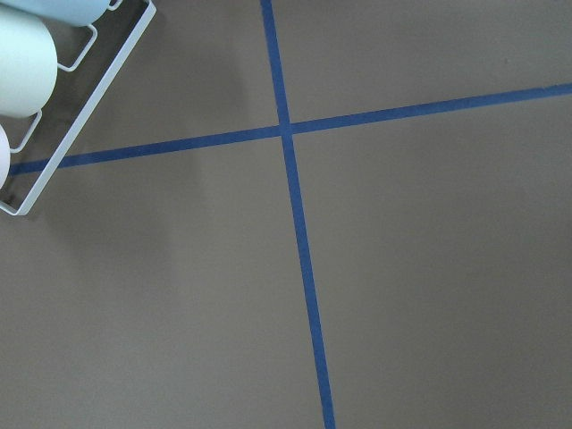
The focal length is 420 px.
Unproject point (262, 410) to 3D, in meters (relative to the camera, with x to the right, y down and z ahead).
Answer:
(-0.021, 0.172, 0.369)

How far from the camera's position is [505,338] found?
0.368 metres

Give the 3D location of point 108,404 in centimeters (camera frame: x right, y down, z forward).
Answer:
(-15.8, 16.7, 36.9)

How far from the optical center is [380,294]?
0.368 metres

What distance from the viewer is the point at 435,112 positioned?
14.43 inches

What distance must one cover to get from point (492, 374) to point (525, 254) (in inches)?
4.35

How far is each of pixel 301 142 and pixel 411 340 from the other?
7.88 inches

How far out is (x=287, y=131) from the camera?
36.7 centimetres

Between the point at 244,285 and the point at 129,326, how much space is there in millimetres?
109

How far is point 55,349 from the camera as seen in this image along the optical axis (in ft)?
1.209

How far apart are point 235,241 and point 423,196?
0.171 metres

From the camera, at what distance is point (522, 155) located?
0.367 meters

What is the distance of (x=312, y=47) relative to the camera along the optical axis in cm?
36.6

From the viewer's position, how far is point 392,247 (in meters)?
0.368

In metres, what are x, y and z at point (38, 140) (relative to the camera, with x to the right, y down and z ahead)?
(-0.218, -0.067, 0.365)

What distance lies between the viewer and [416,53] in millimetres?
366

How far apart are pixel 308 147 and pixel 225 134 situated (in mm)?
74
